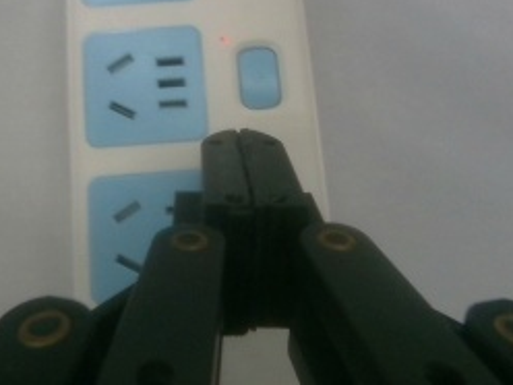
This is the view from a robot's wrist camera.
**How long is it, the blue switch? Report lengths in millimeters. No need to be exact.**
about 18 mm

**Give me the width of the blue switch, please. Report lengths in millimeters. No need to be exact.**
about 11 mm

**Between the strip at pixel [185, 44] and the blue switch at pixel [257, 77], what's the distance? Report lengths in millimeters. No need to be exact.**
about 23 mm

